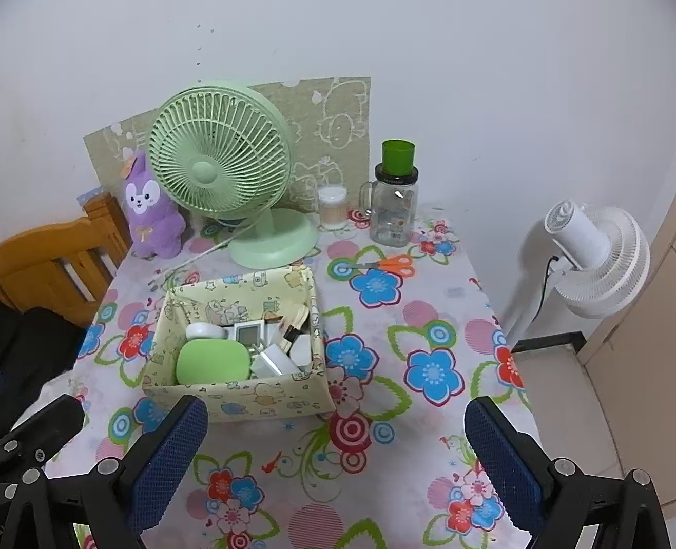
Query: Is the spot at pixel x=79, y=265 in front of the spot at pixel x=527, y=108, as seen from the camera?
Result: No.
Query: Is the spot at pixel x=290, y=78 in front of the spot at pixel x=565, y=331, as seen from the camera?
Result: Yes.
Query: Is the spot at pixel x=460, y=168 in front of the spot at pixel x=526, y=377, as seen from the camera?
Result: Yes.
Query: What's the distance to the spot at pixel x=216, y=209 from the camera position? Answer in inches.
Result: 16.7 inches.
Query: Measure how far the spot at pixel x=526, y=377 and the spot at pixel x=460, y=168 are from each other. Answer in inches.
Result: 38.4 inches.
